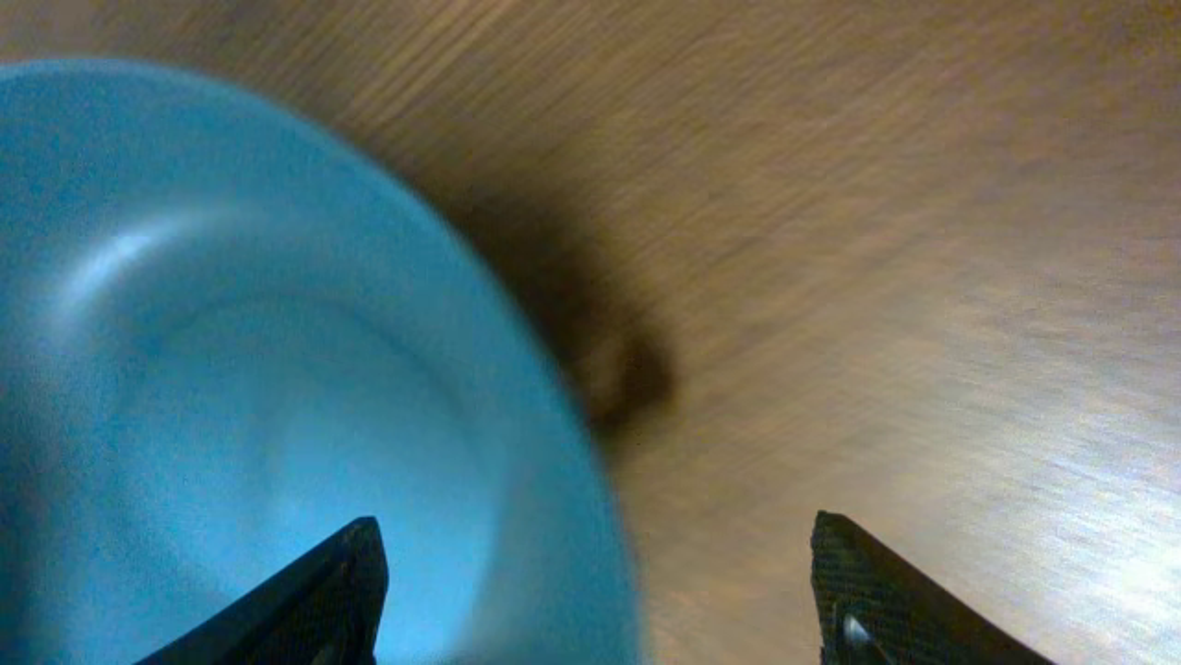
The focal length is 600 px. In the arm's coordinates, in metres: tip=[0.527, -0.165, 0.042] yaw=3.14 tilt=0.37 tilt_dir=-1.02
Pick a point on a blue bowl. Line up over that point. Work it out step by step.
Blue bowl: at (281, 377)
Going straight down, the gripper lands at: (625, 456)
Gap right in the picture ≈ -0.089 m
Gap up in the picture ≈ 0.015 m
Picture right, in the arm's axes = (cos(yaw), sin(yaw)) = (cos(3.14), sin(3.14)) = (-1.000, 0.002)
Picture up, in the arm's axes = (-sin(yaw), cos(yaw)) = (-0.002, -1.000)
Move = gap right * picture right + gap up * picture up = -0.089 * (-1.000, 0.002) + 0.015 * (-0.002, -1.000) = (0.089, -0.015) m
New position = tip + move = (0.527, -0.165) + (0.089, -0.015) = (0.616, -0.180) m
Length of the move = sqrt(0.089^2 + (-0.015)^2) = 0.090 m
Lined up before moving (within 0.02 m)? 0.090 >= 0.02, so no
